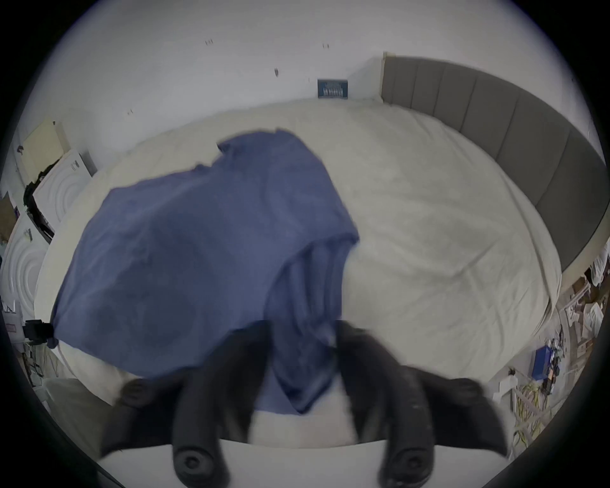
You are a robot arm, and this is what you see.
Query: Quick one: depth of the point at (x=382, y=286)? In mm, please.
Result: Approximately 191 millimeters.
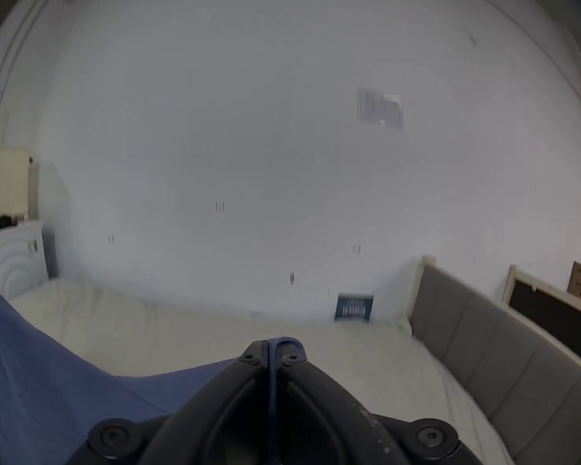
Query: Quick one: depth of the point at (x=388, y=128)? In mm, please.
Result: Approximately 873 millimeters.
